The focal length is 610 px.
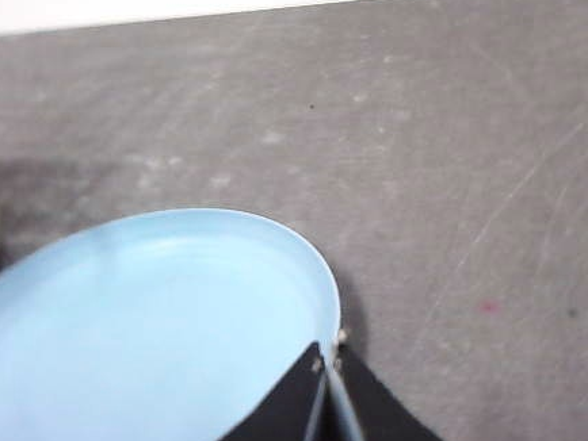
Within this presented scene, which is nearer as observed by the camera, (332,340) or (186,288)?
(332,340)

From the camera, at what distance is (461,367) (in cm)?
26.3

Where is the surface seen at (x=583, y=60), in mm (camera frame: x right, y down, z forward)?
(235, -130, 490)

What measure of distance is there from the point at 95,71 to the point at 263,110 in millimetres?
246

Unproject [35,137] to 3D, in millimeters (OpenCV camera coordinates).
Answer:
(-225, -72, 552)

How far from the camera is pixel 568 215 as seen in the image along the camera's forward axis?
1.091 ft

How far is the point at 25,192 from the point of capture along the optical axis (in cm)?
46.7

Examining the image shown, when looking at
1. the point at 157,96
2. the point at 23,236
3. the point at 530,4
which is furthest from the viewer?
the point at 530,4

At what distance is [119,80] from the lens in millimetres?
637

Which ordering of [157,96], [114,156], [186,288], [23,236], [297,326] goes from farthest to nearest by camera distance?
[157,96] → [114,156] → [23,236] → [186,288] → [297,326]

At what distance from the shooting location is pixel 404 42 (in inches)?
23.39

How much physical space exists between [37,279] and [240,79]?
30.9cm

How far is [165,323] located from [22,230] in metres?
0.165

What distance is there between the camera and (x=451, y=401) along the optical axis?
25.0cm

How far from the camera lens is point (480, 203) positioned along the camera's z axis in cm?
35.7

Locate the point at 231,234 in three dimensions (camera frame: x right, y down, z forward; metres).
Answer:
(-0.036, 0.008, 0.350)

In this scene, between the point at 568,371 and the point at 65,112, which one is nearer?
the point at 568,371

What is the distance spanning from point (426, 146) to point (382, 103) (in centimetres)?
8.3

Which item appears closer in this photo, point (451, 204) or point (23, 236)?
point (451, 204)

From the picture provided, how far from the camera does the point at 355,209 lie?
37.6cm

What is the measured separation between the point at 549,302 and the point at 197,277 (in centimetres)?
18.5

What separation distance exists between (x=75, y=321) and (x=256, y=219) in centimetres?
11.0

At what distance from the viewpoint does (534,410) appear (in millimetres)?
239
